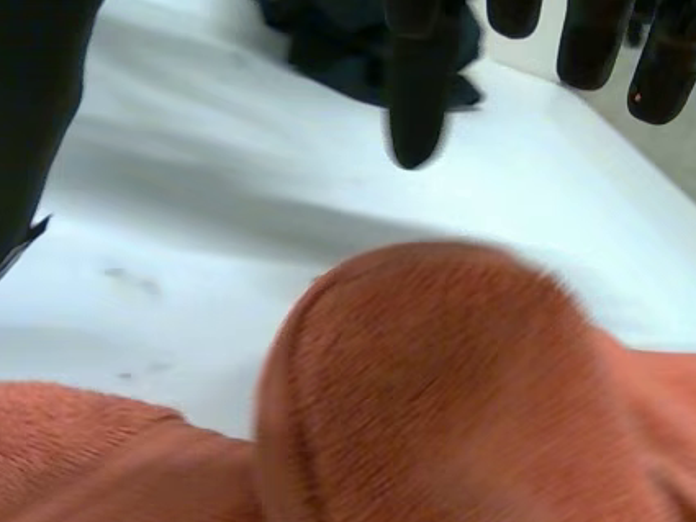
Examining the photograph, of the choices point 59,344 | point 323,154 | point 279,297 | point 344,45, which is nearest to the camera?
point 59,344

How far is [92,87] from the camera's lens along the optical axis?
40.1 cm

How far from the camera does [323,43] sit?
22.26 inches

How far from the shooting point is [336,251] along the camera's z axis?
0.366 metres

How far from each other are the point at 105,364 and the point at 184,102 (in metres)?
0.225

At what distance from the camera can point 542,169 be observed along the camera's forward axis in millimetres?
609

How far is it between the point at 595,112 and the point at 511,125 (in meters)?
0.312

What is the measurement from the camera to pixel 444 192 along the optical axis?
475 millimetres

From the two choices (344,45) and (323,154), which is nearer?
(323,154)

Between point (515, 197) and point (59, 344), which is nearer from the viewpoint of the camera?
point (59, 344)

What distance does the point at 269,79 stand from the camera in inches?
19.77

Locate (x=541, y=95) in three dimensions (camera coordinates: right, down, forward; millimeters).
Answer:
(254, -217, 833)

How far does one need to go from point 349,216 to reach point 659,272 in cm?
29.8

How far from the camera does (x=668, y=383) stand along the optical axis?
1.179 ft

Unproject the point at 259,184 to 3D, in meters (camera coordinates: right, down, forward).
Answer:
(-0.052, -0.046, 0.389)

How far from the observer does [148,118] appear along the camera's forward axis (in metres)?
0.397

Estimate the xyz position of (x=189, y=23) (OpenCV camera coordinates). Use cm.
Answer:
(-12.7, -19.0, 52.5)

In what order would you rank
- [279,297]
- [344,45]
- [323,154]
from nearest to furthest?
[279,297]
[323,154]
[344,45]

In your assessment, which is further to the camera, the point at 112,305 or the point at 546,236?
the point at 546,236

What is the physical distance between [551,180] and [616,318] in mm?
196

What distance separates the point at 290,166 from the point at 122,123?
10.3cm

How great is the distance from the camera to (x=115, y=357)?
25.8cm

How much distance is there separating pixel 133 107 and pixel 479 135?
326 millimetres
